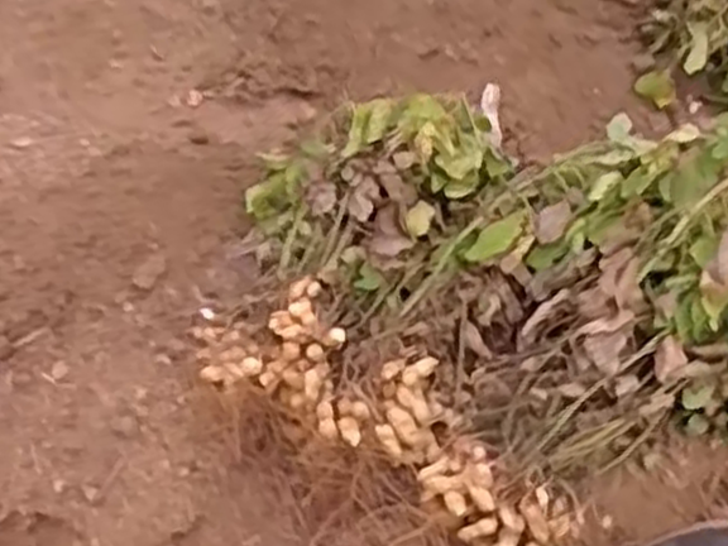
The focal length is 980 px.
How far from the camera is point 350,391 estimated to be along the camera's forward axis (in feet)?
2.719

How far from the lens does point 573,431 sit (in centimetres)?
75.3

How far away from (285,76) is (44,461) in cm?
67.7

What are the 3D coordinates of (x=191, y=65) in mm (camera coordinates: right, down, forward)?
(-254, -306, 1464)

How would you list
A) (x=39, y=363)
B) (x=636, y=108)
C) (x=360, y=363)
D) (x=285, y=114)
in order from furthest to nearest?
(x=285, y=114)
(x=636, y=108)
(x=39, y=363)
(x=360, y=363)

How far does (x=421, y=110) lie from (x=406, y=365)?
0.762 feet

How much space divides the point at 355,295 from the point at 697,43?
1.937ft

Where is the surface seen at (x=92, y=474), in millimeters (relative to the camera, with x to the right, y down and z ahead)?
(-249, 186, 910)

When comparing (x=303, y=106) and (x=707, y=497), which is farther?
(x=303, y=106)

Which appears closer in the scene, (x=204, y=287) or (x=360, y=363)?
(x=360, y=363)

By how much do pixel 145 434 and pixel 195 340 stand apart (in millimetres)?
100

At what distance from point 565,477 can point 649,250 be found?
0.664 ft

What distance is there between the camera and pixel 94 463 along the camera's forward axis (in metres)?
0.914

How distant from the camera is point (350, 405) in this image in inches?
32.30

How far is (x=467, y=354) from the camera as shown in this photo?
858 mm

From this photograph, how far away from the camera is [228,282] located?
0.979m

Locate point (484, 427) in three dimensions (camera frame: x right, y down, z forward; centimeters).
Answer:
(9.8, 12.6, 79.0)

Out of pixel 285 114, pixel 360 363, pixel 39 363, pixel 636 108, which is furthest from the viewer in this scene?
pixel 285 114

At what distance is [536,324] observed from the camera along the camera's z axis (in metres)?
0.818

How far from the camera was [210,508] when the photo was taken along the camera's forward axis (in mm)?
867

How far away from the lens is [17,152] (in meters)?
1.196

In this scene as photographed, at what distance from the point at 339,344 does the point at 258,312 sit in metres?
0.084

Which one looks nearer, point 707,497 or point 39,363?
point 707,497
